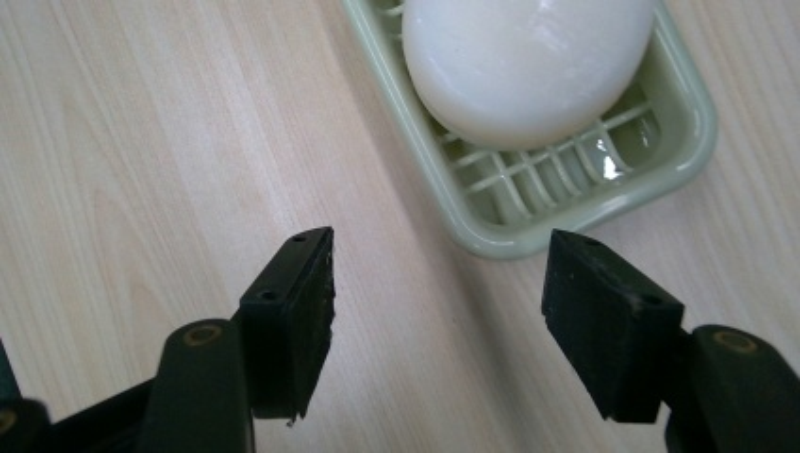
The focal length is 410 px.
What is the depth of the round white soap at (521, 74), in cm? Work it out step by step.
Real span ≈ 6.1 cm
Opposite edges: (410, 74), (633, 74)
Span in the image = 633 - 410 = 223 px
Distance = focal length × real span / span in the image = 410 × 6.1 / 223 = 11.2 cm
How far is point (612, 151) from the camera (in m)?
0.146
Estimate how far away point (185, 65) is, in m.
0.170
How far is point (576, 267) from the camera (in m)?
0.086
